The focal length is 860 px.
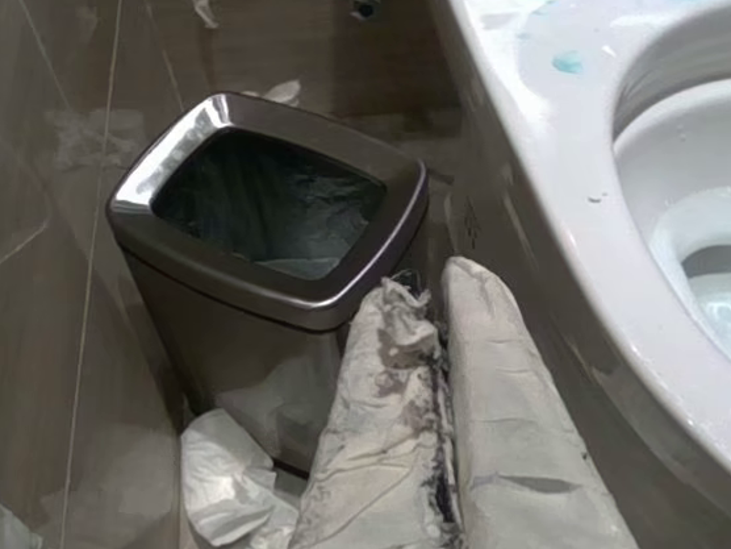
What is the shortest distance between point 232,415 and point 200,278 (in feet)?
0.842

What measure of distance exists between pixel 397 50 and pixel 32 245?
705 mm

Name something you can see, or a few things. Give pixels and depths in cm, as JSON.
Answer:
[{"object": "bowl", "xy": [559, 187], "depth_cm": 52.1}]

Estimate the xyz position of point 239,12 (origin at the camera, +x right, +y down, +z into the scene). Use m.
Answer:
(-0.157, -0.322, 1.096)

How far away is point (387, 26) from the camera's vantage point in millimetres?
1142

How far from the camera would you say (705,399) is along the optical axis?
42.8 centimetres

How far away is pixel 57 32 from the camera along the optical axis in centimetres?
69.7

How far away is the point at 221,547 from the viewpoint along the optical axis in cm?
83.4

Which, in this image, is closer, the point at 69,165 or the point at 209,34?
the point at 69,165

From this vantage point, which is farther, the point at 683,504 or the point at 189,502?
the point at 189,502

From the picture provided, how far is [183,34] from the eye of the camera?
1.111 m

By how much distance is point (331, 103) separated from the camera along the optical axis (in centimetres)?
123.2

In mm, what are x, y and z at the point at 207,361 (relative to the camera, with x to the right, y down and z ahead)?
(-148, 82, 798)

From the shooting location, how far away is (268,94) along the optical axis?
1200mm

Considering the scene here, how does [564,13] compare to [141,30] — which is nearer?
[564,13]

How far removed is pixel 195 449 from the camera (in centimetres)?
89.7

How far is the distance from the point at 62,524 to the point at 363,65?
0.791m

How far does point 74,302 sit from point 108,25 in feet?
1.101
